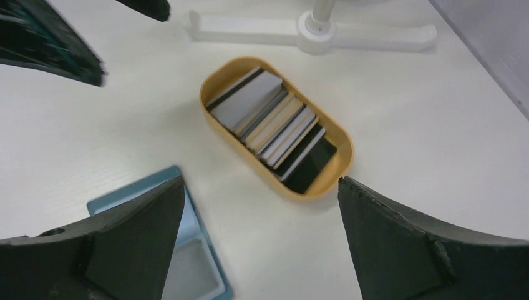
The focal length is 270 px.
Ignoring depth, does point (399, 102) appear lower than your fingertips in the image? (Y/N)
N
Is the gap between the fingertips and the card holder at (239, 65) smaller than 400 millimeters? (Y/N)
Y
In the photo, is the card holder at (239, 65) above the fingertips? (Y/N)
Y
